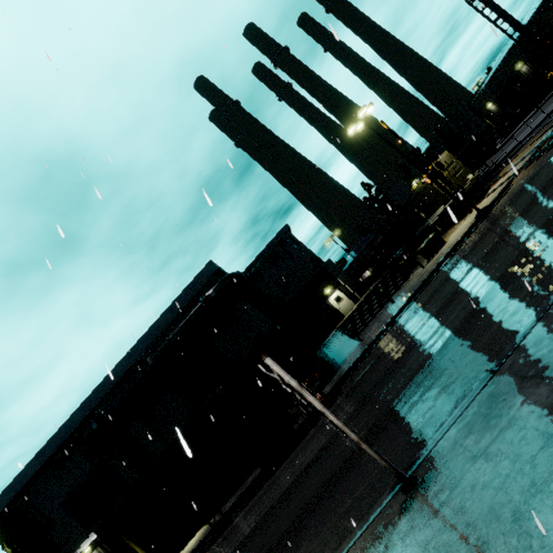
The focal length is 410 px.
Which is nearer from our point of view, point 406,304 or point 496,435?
point 496,435

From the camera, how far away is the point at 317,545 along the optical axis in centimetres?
775

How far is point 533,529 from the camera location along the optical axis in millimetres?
3191

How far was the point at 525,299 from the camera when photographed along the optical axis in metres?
8.01

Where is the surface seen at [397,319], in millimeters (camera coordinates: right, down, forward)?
(6468, 2305, 21121)

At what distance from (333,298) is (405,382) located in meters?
29.5

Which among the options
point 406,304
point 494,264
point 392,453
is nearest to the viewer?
point 392,453

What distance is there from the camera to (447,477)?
196 inches

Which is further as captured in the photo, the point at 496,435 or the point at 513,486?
the point at 496,435

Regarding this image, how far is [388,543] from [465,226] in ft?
73.0

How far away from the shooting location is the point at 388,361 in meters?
15.3

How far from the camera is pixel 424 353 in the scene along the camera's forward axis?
38.0 feet

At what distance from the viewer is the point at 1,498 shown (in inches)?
1011

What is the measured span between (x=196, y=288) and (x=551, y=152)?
20.4 meters

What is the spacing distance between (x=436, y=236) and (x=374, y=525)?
2343 cm

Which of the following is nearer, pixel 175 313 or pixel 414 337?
pixel 414 337

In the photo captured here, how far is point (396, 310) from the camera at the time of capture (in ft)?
74.3

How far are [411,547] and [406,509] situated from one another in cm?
77

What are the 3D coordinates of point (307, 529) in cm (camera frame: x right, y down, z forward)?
(73, 583, 900)

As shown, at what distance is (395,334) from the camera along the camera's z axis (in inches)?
733

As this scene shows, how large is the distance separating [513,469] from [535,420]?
66cm

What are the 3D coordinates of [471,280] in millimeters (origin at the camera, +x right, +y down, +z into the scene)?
(6674, 165, 13506)

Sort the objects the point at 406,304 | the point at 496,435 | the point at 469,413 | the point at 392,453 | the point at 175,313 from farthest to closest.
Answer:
the point at 175,313, the point at 406,304, the point at 392,453, the point at 469,413, the point at 496,435
